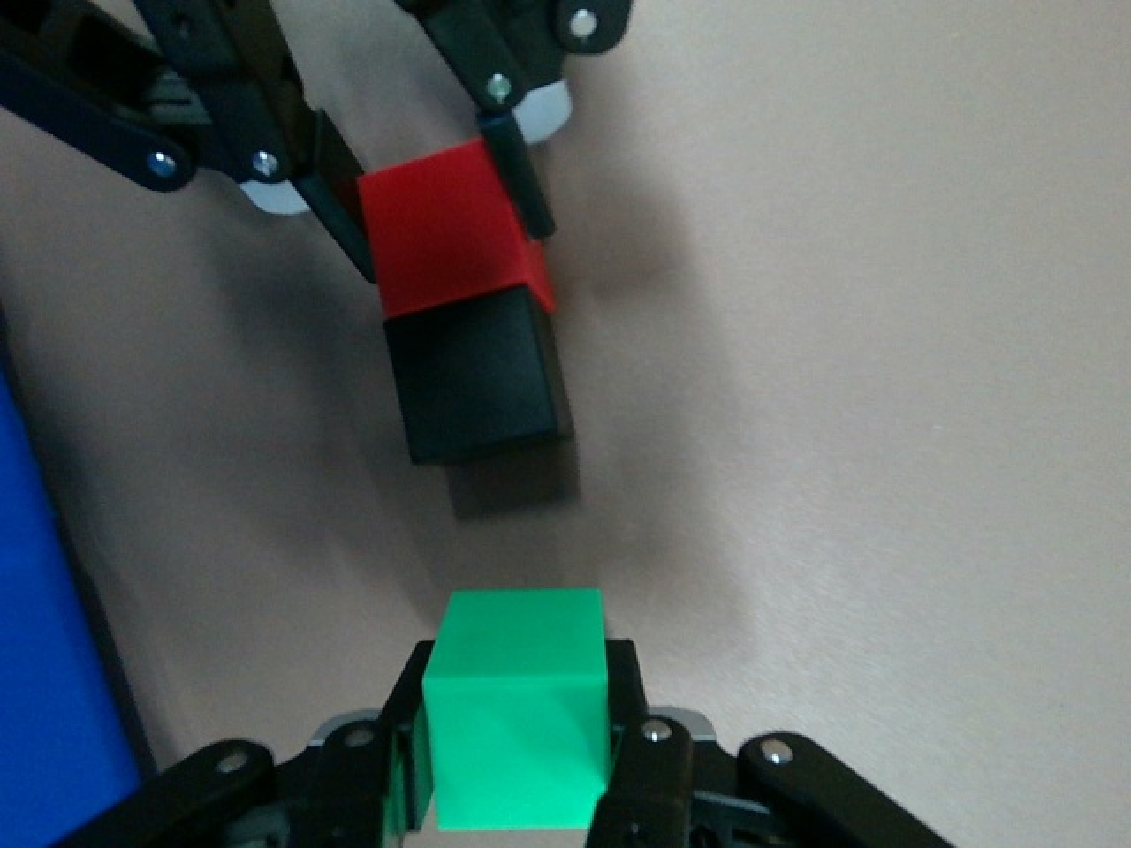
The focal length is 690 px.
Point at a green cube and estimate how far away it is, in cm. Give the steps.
Position in the image: (516, 679)
Edge pixels: (427, 713), (607, 707)
Span in the image = √((607 − 427)² + (713 − 707)²) = 180 px
Physical span ≈ 3.3 cm
Distance from the camera = focal length × physical span / span in the image = 690 × 3.3 / 180 = 12.7 cm
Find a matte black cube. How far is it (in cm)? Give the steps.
Position in the image: (481, 389)
Edge pixels: (459, 300), (494, 451)
Span in the image = √((494 − 459)² + (451 − 300)²) = 155 px
Physical span ≈ 3.5 cm
Distance from the camera = focal length × physical span / span in the image = 690 × 3.5 / 155 = 15.6 cm
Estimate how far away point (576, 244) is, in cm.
18.7
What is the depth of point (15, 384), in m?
0.20
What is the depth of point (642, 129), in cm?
18.7
